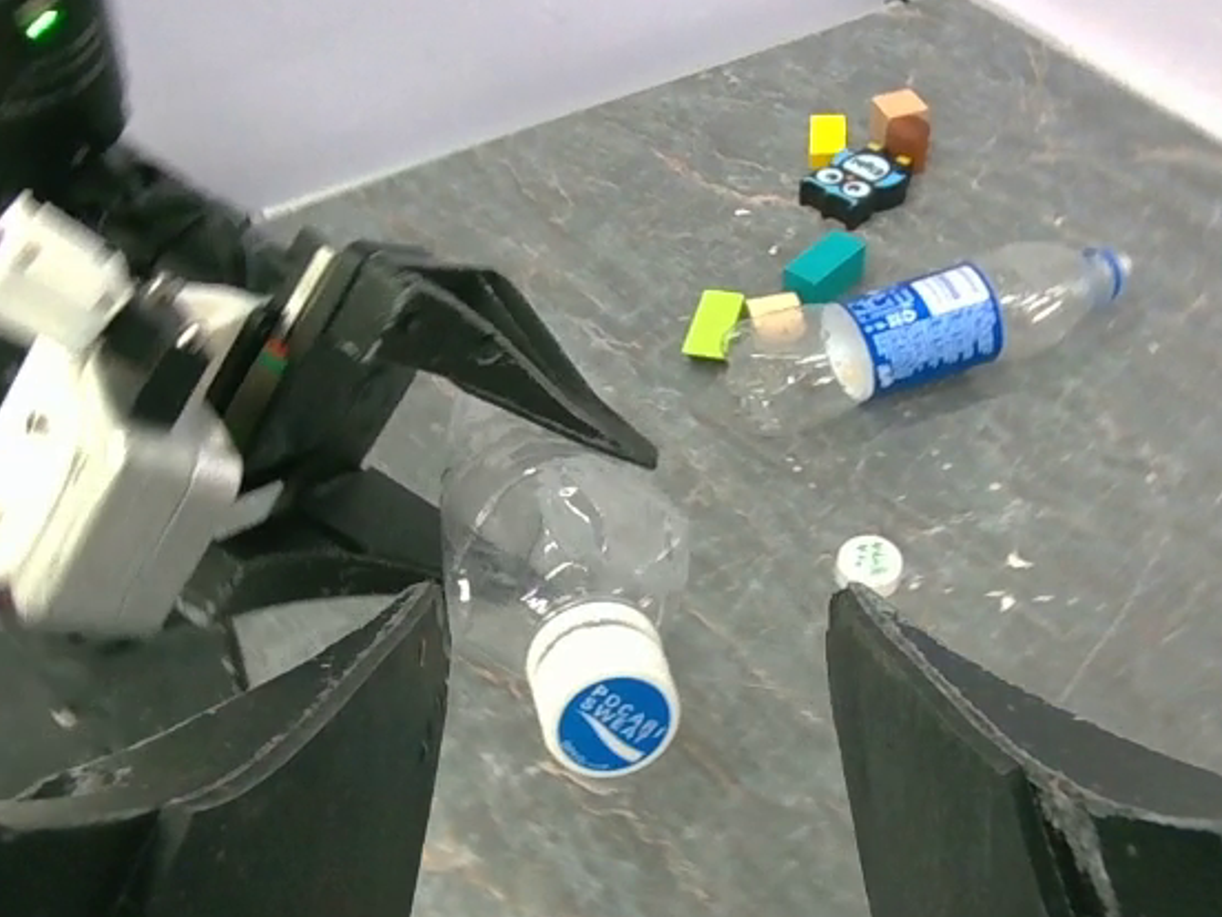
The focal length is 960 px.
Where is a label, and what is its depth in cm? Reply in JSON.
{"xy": [930, 322], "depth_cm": 48.9}
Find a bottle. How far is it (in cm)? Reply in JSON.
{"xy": [820, 357], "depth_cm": 50.4}
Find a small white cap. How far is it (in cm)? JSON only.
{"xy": [864, 557], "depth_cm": 45.3}
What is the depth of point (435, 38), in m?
0.739
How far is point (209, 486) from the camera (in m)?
0.172
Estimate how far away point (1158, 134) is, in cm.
66.9
